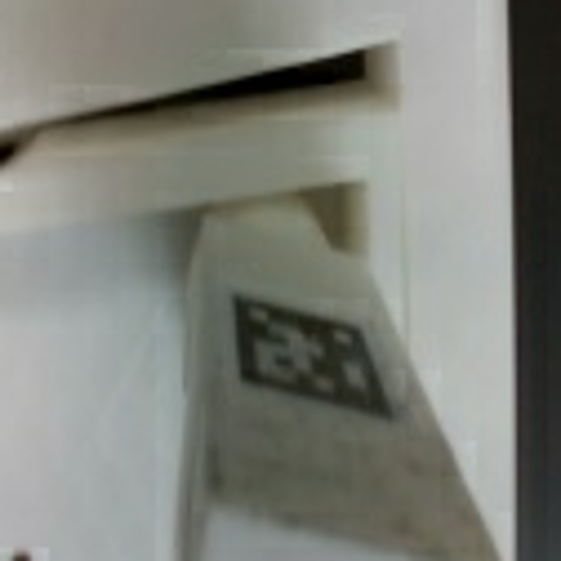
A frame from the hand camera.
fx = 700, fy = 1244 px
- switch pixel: switch not visible
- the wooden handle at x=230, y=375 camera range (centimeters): wooden handle not found
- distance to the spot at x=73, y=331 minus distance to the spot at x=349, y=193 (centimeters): 2
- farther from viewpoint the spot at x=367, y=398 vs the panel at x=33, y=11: panel at x=33, y=11
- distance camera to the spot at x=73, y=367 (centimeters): 15
